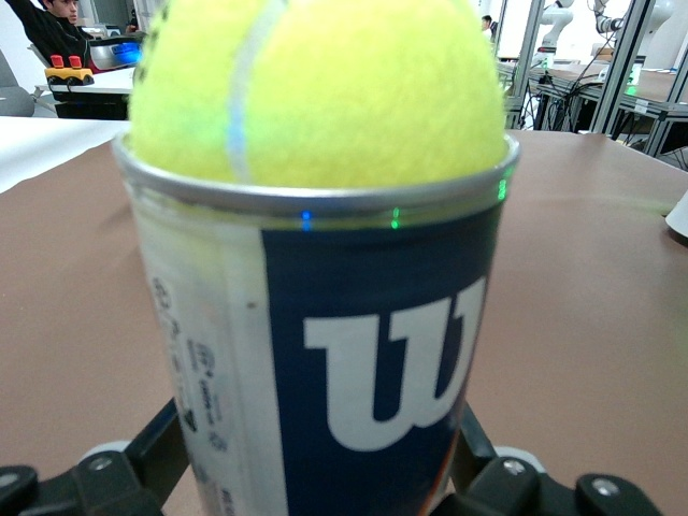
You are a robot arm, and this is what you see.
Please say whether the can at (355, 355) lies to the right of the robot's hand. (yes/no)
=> Yes
